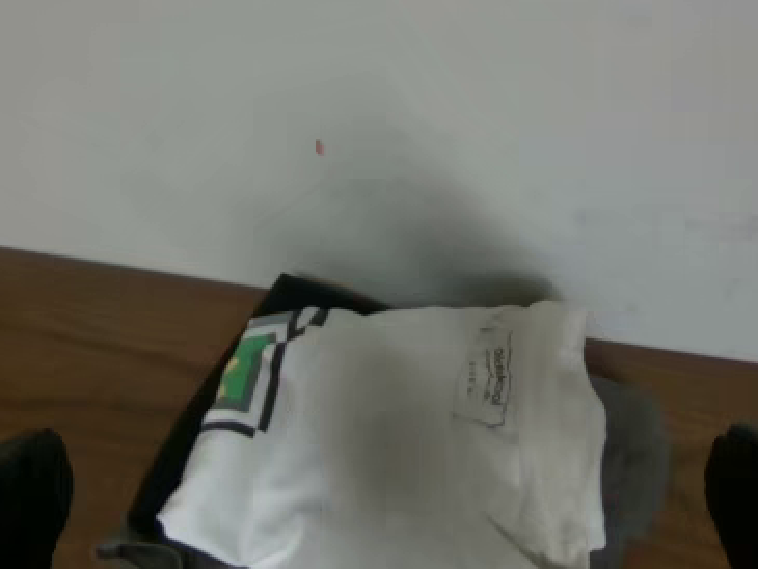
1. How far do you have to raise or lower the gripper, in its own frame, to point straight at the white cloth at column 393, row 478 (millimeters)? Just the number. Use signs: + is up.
-200
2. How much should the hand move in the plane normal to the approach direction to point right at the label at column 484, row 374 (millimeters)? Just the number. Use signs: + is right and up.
[52, -173]
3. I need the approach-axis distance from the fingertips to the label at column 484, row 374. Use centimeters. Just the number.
23.3
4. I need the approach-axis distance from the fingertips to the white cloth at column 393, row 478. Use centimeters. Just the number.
18.2
